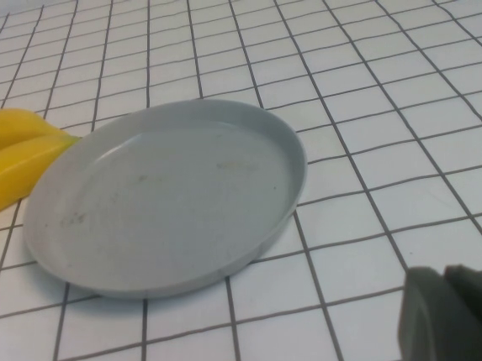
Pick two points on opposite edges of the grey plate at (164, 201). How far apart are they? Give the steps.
Real size ≈ 18.8 cm
Edges: (26, 244), (305, 156)
Size in pixels = √((305 - 26)² + (244 - 156)²) = 293 px
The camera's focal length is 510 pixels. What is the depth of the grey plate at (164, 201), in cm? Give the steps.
Distance = focal length · real size / size in pixels = 510 · 18.8 / 293 = 32.7 cm
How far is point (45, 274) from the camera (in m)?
0.327
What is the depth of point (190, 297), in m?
0.292
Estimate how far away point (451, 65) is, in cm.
42.5
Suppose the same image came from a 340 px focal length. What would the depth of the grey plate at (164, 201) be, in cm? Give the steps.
Distance = focal length · real size / size in pixels = 340 · 18.8 / 293 = 21.8 cm
